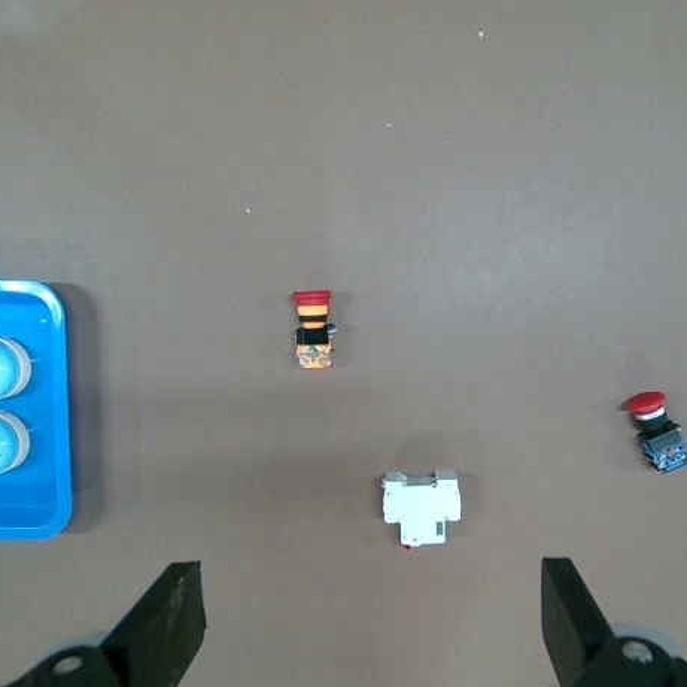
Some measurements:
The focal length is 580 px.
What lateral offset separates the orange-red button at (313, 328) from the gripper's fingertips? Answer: 8.0 cm left
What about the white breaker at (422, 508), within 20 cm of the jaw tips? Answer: no
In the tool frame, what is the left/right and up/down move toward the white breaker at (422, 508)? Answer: 2.7 cm right, 13.7 cm down
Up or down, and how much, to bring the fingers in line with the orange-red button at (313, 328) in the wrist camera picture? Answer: 4.3 cm up
